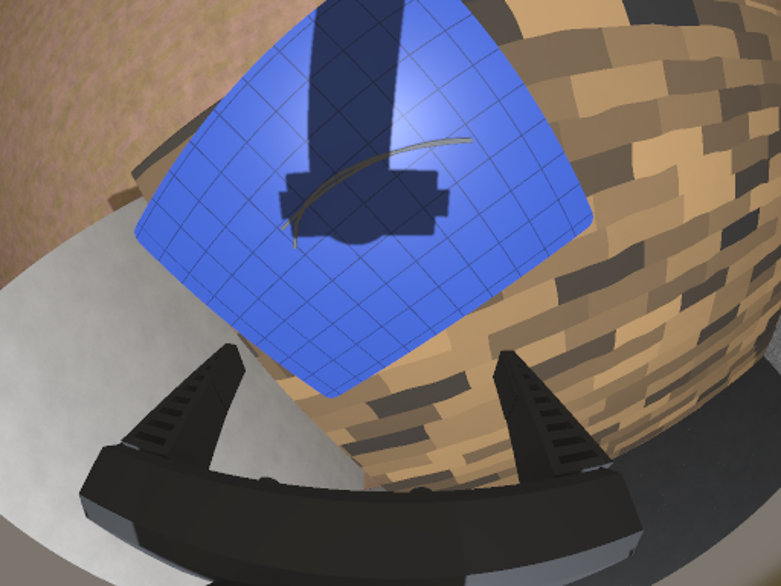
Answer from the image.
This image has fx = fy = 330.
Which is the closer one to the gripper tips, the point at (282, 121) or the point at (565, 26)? Pretty sure it's the point at (282, 121).
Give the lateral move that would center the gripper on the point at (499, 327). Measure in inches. 7 inches right.
